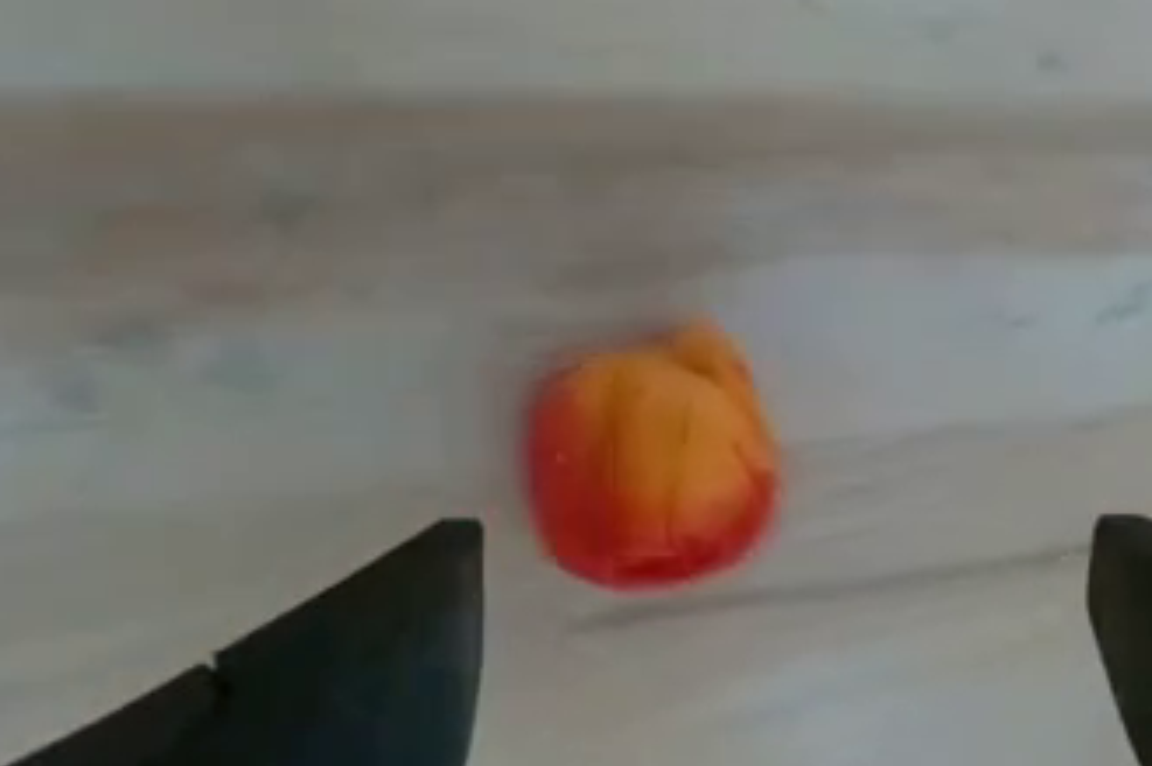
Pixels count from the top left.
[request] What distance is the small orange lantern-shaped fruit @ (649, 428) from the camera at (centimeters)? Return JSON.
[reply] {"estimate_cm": 11.9}
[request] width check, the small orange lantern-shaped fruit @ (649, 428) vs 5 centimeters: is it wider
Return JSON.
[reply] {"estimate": false}
